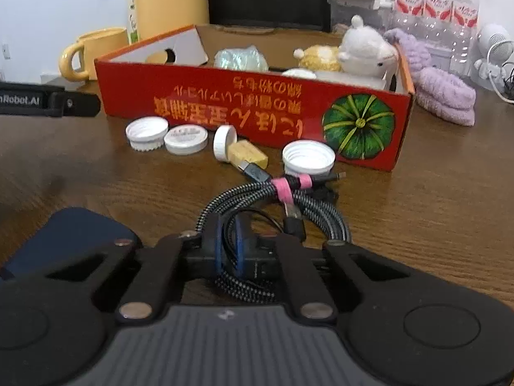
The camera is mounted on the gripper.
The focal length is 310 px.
**Determine whether the white ribbed bottle cap located at <145, 135> is narrower than 0.075 m.**
Yes

**Compute the depth of the box in camera coordinates. In m, please.**
0.256 m

